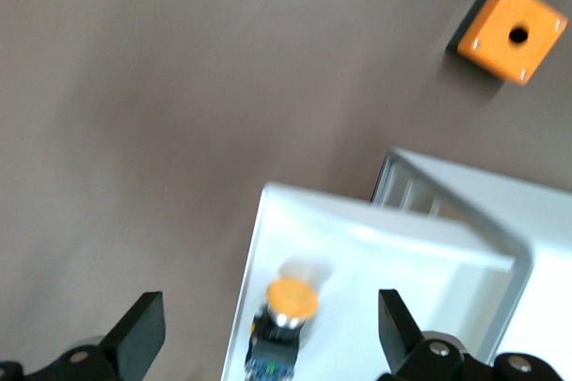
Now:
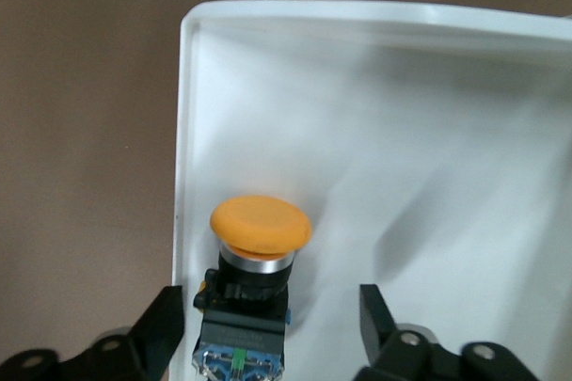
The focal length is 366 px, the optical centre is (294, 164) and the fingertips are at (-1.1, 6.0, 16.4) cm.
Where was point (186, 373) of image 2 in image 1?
[238, 373]
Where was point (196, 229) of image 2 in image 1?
[253, 293]
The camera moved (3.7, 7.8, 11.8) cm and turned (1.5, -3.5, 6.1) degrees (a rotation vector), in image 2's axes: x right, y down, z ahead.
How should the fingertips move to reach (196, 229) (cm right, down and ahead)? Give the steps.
In image 1: (253, 293)
Lens distortion: small
Without the rotation = (253, 293) rotated by (-1.5, 3.5, -6.1) degrees = (290, 306)
Disparity in x = 290 - 196 = 94 px
Pixels from centre = 290 - 294 = -4 px
Depth = (focal length * move right - pixels from centre * move ahead) / disparity = (366 * 3.7 - (-4) * 11.8) / 94 = (1354.2 - (-47.2)) / 94 = 1401.4 / 94 = 14.9 cm
Right of the camera = (x - centre x) * depth / focal length = (196 - 294) * 14.9 / 366 = -4.0 cm
Down from the camera = (y - centre y) * depth / focal length = (229 - 164) * 14.9 / 366 = 2.6 cm
Offset = (right, down, depth) - fingertips = (-4.0, 2.6, 14.9) - (-1.1, 6.0, 16.4) = (-2.9, -3.4, -1.5) cm
If I closed now, would that point be between the fingertips? no
